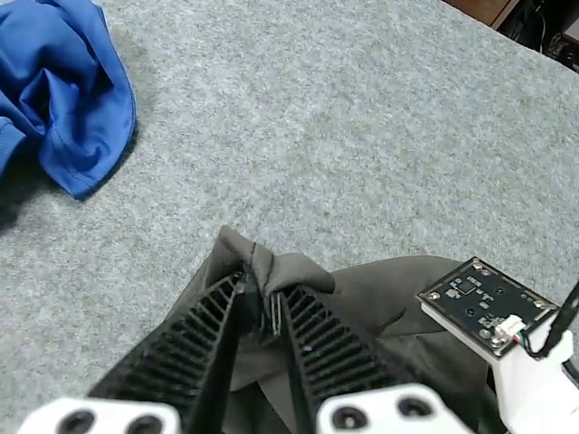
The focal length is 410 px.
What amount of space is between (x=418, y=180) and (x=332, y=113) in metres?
0.09

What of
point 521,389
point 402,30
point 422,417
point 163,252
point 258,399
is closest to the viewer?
point 422,417

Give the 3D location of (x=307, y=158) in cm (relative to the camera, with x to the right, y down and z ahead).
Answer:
(2.3, -4.2, 32.3)

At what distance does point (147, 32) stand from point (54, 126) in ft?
0.43

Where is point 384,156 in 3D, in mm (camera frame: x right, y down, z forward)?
(86, -45, 331)

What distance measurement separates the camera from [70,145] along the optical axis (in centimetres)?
28.3

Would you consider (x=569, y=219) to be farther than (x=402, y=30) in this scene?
No

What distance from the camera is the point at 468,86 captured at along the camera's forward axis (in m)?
0.37

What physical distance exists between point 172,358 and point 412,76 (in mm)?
351

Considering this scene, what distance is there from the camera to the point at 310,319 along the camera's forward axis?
10.4cm

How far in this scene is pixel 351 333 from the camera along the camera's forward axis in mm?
96

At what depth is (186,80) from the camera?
341 millimetres

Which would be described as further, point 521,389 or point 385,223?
point 385,223

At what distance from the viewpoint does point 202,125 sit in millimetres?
325

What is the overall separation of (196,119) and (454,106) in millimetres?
223

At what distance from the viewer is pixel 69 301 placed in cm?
26.1

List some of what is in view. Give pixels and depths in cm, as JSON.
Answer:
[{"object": "blue shirt", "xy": [54, 90], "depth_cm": 28.5}]

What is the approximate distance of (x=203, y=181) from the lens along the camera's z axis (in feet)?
1.00
